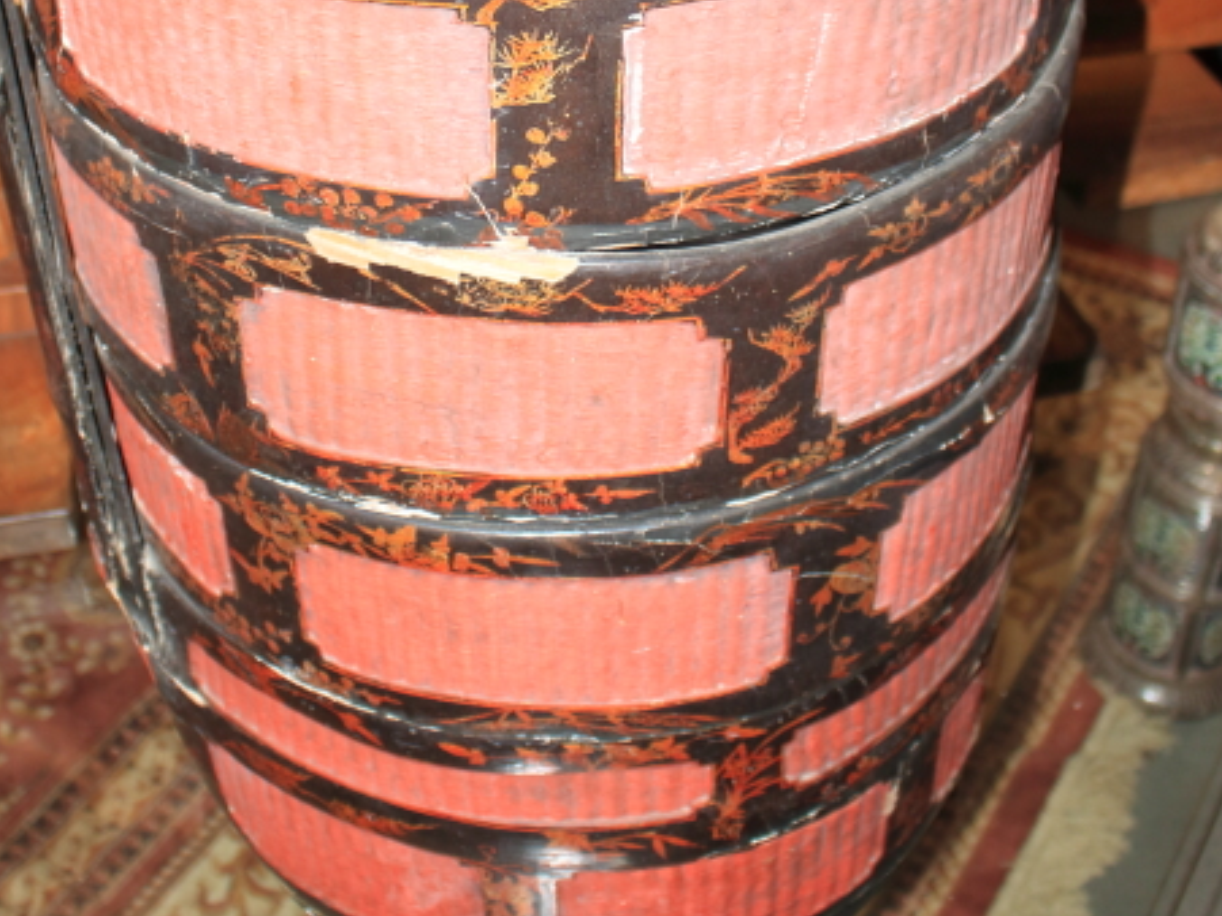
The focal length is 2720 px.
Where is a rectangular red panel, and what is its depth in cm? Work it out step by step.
Position in the image: (456, 779)
Edge pixels: (196, 687), (694, 811)
Size in the image = √((694 - 196)² + (811 - 687)²) = 513 px
Real size ≈ 18.7 cm
Depth = focal length · real size / size in the image = 2720 · 18.7 / 513 = 99.2 cm
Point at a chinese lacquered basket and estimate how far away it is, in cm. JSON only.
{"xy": [548, 115], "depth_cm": 82.3}
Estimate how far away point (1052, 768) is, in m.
1.231
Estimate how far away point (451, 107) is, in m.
0.825
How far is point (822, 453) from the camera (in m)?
0.911
